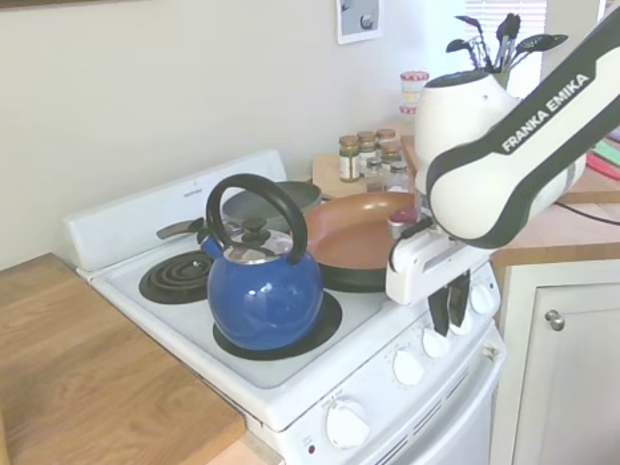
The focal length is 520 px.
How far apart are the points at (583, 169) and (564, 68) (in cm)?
17.4
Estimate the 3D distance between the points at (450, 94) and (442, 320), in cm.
30.8
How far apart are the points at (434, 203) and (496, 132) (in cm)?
9.0
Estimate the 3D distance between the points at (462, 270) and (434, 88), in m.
0.244
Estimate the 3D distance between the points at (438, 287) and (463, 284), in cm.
5.5
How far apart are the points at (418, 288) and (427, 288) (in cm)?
1.8
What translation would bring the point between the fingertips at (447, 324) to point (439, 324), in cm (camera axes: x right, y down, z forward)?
-1.6, -0.5, -2.0
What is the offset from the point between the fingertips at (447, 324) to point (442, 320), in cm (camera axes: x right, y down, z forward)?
-1.5, -1.3, -3.1
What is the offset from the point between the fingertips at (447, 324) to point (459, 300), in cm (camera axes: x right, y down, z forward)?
1.1, -3.7, -1.9
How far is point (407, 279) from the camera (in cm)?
59.5
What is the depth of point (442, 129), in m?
0.551
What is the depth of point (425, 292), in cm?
62.3
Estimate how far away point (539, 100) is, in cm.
39.5
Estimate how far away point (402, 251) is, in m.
0.594
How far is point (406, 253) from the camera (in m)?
0.591
